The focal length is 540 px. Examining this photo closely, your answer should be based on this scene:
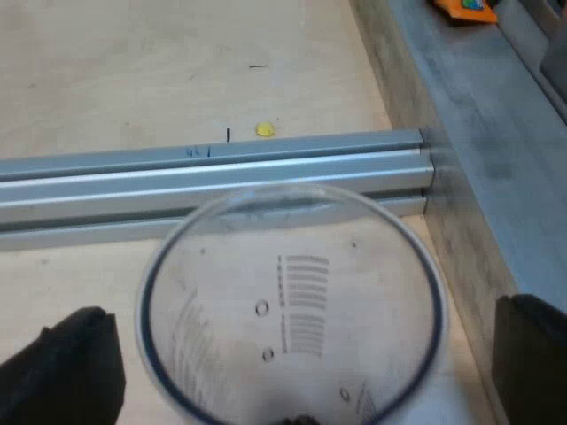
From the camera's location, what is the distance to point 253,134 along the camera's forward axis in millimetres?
297

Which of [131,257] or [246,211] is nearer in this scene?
[246,211]

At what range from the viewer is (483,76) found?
24.3cm

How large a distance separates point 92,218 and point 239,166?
0.227 feet

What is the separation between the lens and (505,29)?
0.271 metres

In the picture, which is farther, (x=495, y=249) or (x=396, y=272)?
(x=495, y=249)

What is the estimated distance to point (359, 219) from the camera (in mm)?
114

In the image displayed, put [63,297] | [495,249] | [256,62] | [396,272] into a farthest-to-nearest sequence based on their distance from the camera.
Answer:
[256,62], [63,297], [495,249], [396,272]

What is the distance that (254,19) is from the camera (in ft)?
1.249

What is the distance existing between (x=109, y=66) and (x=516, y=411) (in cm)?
31.4

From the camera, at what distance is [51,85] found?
329 mm

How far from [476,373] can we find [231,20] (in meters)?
0.290

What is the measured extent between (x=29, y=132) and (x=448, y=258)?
0.231 m

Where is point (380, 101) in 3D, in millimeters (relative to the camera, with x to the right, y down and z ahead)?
(53, -73, 316)

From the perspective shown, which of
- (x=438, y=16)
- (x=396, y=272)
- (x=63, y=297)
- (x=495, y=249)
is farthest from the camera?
(x=438, y=16)

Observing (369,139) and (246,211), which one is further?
(369,139)

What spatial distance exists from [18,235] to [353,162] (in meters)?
0.152

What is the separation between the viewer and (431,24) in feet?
0.903

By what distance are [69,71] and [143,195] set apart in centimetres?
15.6

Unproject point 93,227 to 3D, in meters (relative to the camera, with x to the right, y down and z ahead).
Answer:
(-0.088, 0.001, 0.240)

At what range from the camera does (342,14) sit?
0.385m

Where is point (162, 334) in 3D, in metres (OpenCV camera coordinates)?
(-0.022, 0.019, 0.094)

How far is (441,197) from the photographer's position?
228mm
